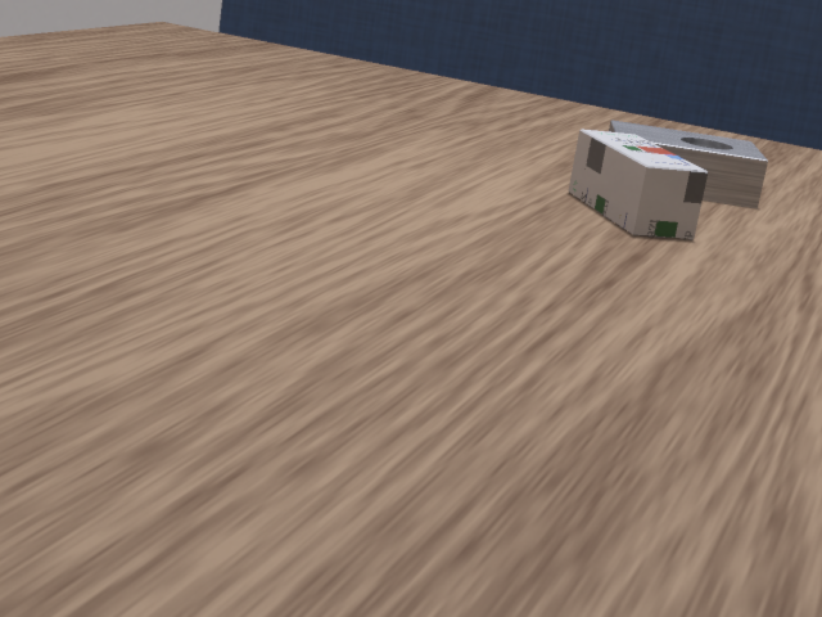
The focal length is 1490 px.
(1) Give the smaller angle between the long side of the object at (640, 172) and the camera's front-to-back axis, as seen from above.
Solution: 18 degrees
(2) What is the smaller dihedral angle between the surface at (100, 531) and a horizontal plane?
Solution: 0 degrees
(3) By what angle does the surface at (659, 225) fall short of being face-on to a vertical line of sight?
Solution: 90 degrees
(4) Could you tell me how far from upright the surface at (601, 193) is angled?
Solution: 0 degrees
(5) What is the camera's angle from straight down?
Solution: 73 degrees
